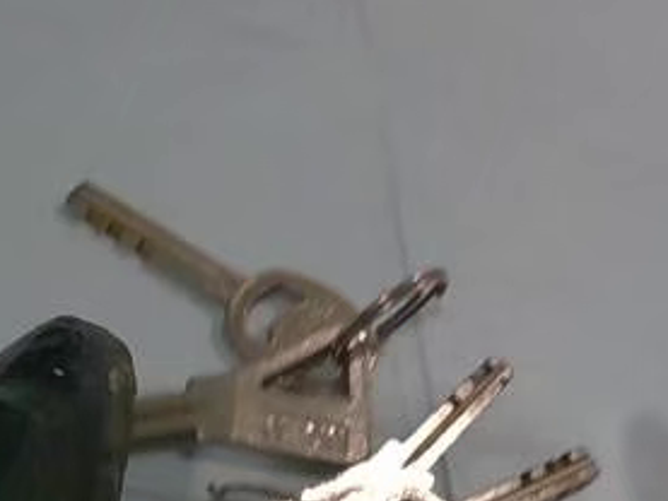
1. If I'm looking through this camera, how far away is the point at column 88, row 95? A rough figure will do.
18 centimetres
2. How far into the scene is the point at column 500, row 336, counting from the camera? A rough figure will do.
17 centimetres
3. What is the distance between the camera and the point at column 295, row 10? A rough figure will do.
22 centimetres
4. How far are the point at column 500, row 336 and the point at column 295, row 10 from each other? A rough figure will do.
9 centimetres
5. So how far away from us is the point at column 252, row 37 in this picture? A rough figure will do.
20 centimetres
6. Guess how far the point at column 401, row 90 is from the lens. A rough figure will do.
21 centimetres
